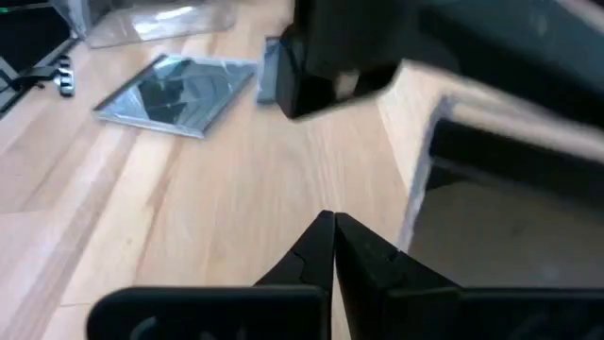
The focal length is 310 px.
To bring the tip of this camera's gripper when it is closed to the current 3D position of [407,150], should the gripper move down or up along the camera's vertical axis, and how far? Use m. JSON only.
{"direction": "up", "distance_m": 0.035}

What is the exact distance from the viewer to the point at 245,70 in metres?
0.358

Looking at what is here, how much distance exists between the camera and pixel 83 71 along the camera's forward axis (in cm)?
40.8

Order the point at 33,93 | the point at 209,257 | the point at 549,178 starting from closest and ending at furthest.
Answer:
the point at 549,178
the point at 209,257
the point at 33,93

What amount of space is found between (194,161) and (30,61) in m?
0.371

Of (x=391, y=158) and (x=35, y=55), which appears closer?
(x=391, y=158)

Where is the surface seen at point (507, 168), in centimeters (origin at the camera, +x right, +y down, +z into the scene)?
(4.8, -0.1, 7.1)

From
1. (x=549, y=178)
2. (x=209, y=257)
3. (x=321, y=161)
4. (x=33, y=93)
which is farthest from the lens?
(x=33, y=93)

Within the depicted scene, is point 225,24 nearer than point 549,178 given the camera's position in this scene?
No

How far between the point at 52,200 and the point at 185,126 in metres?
0.124

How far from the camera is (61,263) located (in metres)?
0.211

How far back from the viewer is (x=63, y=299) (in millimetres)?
192

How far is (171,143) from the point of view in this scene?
285 millimetres

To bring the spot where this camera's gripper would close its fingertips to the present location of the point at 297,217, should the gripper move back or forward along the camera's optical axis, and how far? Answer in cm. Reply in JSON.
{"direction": "forward", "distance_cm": 10.5}

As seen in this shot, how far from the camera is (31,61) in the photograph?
0.433 m

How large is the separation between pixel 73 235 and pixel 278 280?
0.777ft

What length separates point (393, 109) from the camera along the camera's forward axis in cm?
28.3

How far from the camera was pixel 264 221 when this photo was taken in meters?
0.216

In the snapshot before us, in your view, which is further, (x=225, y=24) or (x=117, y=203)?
(x=225, y=24)

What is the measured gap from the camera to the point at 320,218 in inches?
3.89

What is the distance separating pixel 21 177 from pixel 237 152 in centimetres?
20.1

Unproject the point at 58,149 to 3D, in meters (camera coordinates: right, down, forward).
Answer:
(-0.241, -0.021, 0.297)

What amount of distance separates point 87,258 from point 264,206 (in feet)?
0.420

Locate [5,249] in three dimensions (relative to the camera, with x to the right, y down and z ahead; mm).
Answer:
(-220, 58, 223)

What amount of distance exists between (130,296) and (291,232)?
175 mm

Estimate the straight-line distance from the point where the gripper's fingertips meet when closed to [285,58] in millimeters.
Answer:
66

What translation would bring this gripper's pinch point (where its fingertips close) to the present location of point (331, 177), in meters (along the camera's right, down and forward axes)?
(0.011, -0.014, 0.126)
